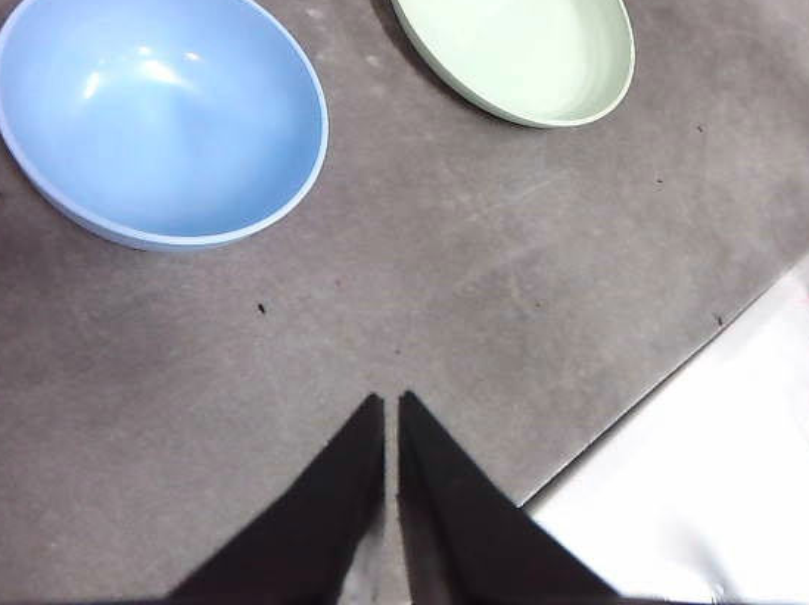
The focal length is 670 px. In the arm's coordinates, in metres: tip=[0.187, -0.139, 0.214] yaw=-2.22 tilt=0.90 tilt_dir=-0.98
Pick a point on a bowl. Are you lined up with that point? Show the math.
Bowl: at (158, 102)
Spot straight below the gripper: (220, 518)
Offset right in the picture ≈ -0.056 m
Offset up in the picture ≈ 0.188 m
Picture right, in the arm's axes = (cos(yaw), sin(yaw)) = (cos(-2.22), sin(-2.22)) = (-0.605, -0.797)
Picture up, in the arm's axes = (-sin(yaw), cos(yaw)) = (0.797, -0.605)
Move = offset right · picture right + offset up · picture up = -0.056 · (-0.605, -0.797) + 0.188 · (0.797, -0.605) = (0.184, -0.069) m
Target = tip + move = (0.187, -0.139) + (0.184, -0.069) = (0.371, -0.208) m
Distance to move = √(0.184² + (-0.069)²) = 0.197 m
Lined up (within 0.02 m)? 0.197 ≥ 0.02, so no
